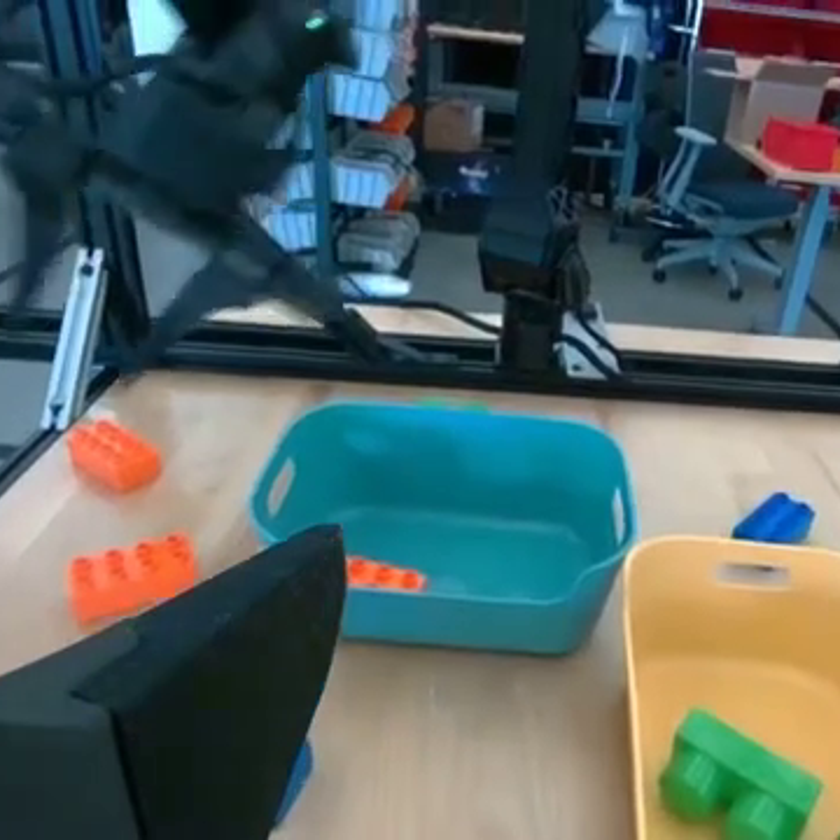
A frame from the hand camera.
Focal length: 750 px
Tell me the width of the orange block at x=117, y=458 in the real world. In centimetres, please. 4.2 centimetres
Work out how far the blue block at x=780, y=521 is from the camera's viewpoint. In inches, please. 19.9 inches
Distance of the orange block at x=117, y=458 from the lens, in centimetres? 50.4 centimetres
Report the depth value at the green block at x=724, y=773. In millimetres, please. 323 millimetres
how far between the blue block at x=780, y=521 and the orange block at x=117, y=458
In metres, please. 0.450 metres
